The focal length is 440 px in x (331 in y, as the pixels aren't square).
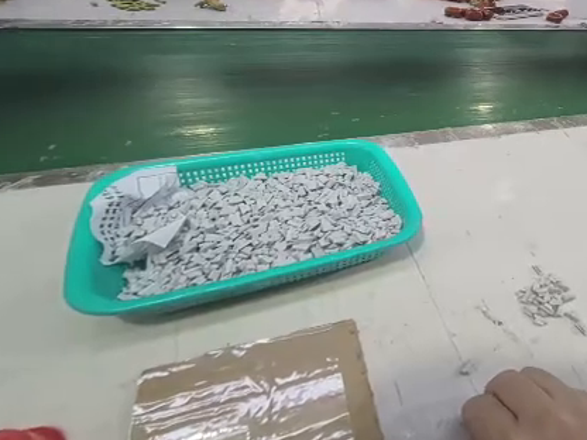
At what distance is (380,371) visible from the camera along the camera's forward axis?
0.34 meters

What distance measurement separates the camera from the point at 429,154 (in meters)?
0.48

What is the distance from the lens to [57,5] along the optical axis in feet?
2.78

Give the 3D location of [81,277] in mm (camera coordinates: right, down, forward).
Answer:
(-116, 37, 366)

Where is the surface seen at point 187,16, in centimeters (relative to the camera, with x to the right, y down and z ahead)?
(-19.6, -46.1, 81.8)

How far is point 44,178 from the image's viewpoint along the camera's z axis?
51.2 centimetres

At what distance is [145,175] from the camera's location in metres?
0.42

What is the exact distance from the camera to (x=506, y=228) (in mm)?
403

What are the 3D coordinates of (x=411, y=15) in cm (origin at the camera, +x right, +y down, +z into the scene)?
(20.1, -54.2, 81.9)

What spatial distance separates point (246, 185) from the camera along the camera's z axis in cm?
43.9

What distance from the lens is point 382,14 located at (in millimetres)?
839

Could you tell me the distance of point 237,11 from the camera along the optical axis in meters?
0.84
